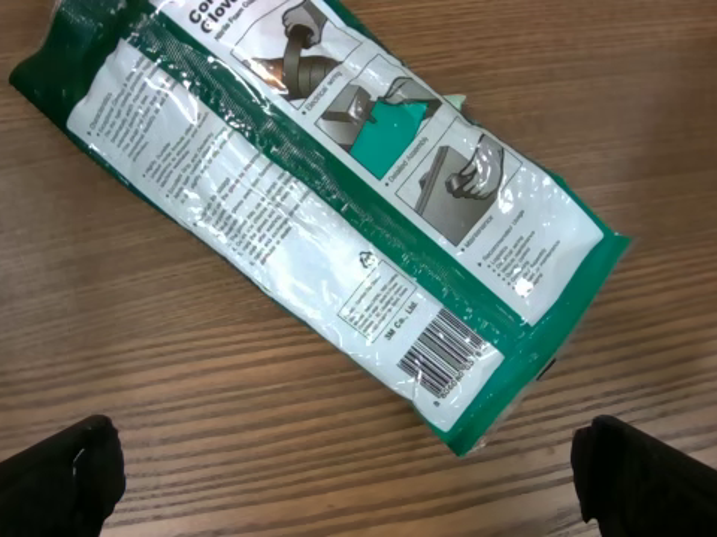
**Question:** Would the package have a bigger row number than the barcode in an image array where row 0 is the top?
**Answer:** no

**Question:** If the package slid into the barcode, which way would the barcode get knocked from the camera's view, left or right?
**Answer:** right

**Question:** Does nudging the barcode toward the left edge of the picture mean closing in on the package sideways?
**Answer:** yes

